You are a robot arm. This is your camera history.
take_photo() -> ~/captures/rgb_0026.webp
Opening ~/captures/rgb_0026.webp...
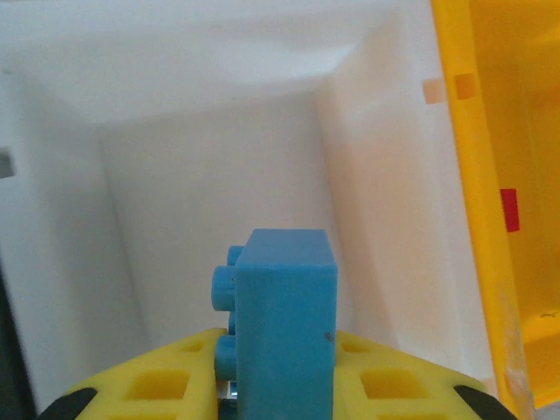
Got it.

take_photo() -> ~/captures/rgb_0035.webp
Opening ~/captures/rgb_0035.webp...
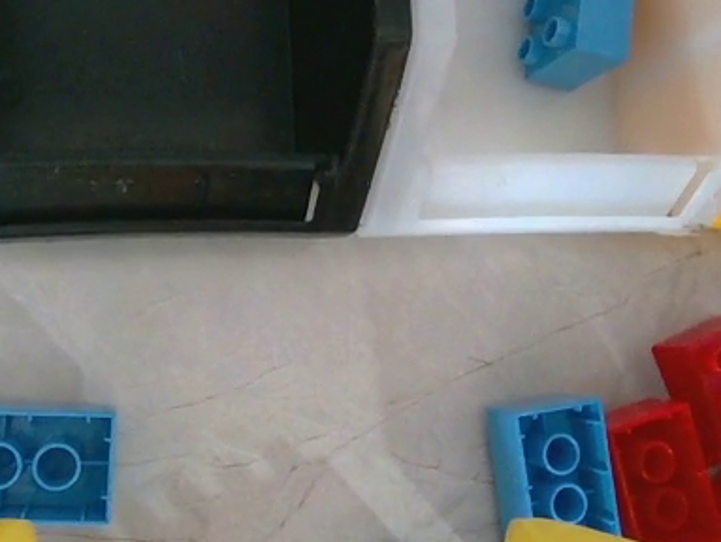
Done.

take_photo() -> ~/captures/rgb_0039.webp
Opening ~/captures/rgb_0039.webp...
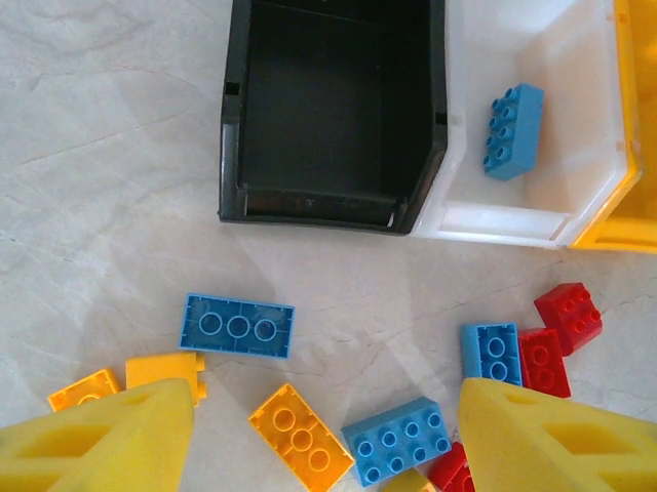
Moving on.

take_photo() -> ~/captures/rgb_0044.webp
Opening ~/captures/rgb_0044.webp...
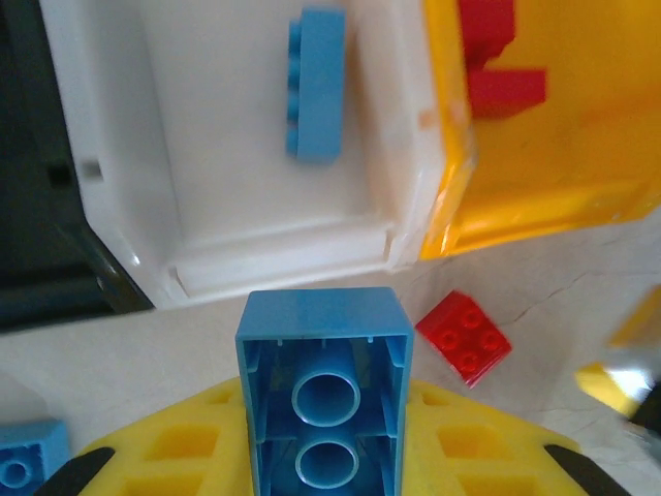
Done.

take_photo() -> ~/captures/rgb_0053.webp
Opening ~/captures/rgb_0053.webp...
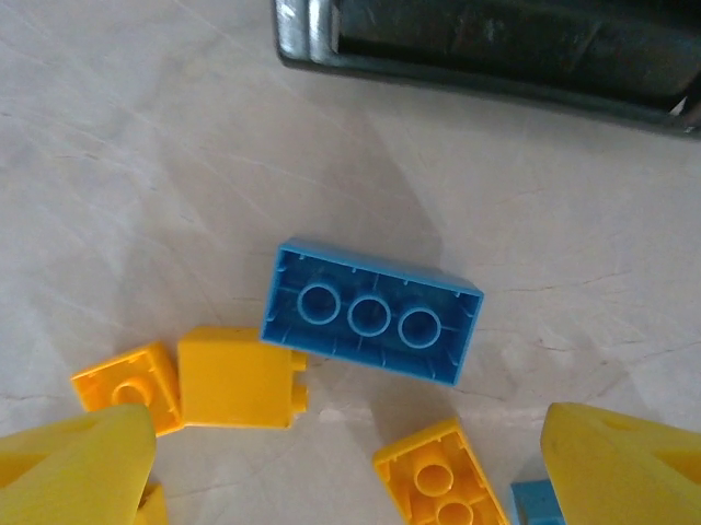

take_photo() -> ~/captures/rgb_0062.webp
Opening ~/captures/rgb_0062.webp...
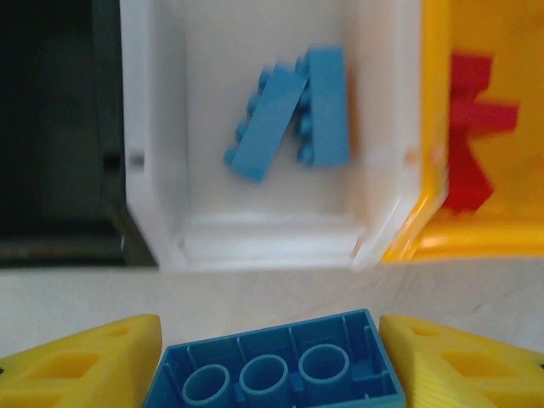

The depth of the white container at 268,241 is seventeen centimetres.
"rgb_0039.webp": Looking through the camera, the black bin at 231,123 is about twenty centimetres away.
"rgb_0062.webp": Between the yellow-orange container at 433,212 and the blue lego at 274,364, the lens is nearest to the blue lego.
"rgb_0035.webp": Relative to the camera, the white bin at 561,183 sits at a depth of twenty-three centimetres.
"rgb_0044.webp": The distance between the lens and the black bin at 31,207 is twenty centimetres.
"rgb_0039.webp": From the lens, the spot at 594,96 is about twenty-six centimetres away.
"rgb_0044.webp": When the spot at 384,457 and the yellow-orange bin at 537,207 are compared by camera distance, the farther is the yellow-orange bin at 537,207.
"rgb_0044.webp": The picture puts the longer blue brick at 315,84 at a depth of seventeen centimetres.
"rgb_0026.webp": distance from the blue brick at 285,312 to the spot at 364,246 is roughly nine centimetres
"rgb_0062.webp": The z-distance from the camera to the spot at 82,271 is twenty-one centimetres.
